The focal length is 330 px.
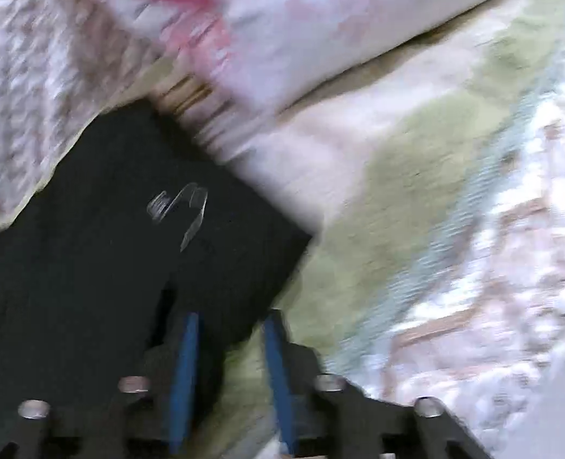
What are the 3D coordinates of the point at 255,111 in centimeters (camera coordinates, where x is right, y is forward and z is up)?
(-2.0, 26.8, 10.0)

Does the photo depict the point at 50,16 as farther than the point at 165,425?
Yes

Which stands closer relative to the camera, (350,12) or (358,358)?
(358,358)

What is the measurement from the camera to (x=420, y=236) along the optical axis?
155 millimetres

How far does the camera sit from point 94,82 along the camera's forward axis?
0.423 metres

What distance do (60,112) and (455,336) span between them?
550 mm

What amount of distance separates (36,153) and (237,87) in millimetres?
379

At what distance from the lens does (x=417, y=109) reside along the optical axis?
0.192m

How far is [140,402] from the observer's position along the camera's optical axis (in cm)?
6.6

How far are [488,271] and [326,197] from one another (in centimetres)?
9.9

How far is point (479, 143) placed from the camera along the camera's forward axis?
163mm

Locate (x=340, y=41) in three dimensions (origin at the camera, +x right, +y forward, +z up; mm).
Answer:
(40, 181, 115)

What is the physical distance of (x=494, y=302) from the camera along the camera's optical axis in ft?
0.469

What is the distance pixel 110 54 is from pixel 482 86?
19.47 inches

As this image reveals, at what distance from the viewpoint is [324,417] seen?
0.232ft

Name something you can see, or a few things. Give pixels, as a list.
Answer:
- small white logo [179, 210]
- pants [101, 248]

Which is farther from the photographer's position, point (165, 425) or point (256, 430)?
point (256, 430)

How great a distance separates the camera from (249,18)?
163 mm
